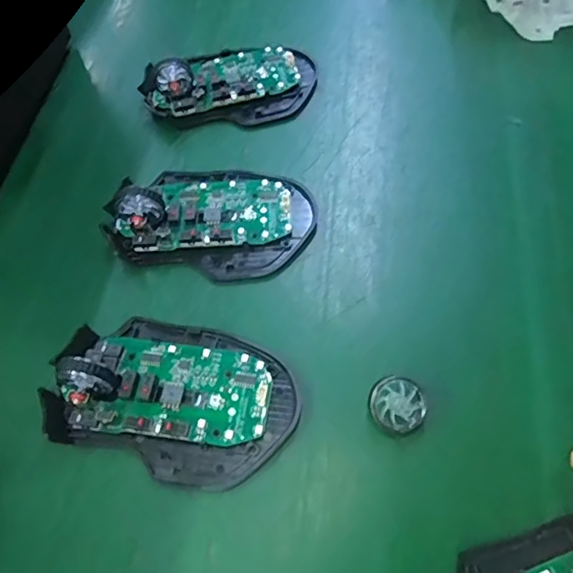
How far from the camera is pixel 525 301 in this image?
10.67 inches

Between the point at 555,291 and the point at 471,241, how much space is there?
50mm

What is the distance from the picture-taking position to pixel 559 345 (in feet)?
0.84

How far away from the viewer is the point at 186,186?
314 millimetres

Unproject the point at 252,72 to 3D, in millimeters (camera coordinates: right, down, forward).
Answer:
(-23, -148, 362)

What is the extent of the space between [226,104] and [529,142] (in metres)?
0.20

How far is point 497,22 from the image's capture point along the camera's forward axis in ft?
1.23

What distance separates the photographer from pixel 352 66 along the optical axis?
14.78 inches

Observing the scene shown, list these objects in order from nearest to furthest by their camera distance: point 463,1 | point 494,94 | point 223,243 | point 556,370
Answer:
point 556,370
point 223,243
point 494,94
point 463,1

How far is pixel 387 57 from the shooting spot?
1.228 ft

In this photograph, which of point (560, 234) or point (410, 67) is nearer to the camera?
point (560, 234)

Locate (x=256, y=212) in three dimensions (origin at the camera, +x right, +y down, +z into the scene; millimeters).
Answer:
(-17, -42, 299)

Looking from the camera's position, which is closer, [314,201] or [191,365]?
[191,365]

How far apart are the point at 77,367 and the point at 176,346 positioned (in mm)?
47

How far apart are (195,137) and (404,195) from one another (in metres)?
0.14

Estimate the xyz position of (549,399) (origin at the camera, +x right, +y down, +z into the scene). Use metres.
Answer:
(0.124, 0.053, 0.247)

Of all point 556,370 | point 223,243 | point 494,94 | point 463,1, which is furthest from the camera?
point 463,1

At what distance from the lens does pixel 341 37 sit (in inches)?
15.26

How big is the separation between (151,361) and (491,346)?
16.9 centimetres

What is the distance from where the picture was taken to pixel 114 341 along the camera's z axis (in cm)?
25.9

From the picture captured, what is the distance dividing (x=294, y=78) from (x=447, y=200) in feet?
0.45

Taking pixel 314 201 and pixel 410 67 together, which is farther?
pixel 410 67

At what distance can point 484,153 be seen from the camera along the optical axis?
12.77 inches
